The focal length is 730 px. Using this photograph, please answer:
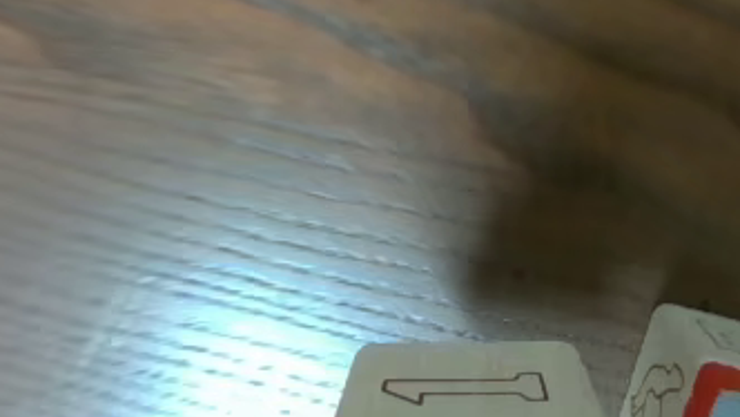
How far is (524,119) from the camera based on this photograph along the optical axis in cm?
12.5

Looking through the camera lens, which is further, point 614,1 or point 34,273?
point 34,273

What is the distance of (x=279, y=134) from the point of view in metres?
0.134

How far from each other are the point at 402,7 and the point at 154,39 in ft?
0.147

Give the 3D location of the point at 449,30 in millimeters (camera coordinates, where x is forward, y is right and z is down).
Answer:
(125, 14, -31)

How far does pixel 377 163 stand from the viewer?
131 mm

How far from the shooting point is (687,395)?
0.097 metres

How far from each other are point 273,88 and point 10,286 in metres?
0.065

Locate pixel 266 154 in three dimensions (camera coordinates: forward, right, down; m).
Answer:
(0.134, -0.018, -0.010)

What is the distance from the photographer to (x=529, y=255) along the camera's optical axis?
12.8 centimetres

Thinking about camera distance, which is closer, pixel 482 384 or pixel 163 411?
pixel 482 384

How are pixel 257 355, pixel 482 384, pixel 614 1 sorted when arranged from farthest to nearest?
pixel 257 355
pixel 614 1
pixel 482 384

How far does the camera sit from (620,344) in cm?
12.7

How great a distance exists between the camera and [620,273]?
0.125 meters

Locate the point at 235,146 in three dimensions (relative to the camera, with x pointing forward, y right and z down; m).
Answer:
(0.135, -0.024, -0.011)

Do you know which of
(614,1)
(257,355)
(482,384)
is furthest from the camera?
(257,355)

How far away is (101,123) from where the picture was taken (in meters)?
0.139

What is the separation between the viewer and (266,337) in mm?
139

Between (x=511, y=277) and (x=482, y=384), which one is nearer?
(x=482, y=384)

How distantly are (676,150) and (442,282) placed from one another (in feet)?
0.156

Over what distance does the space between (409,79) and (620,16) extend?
0.038 m

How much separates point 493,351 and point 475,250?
37mm
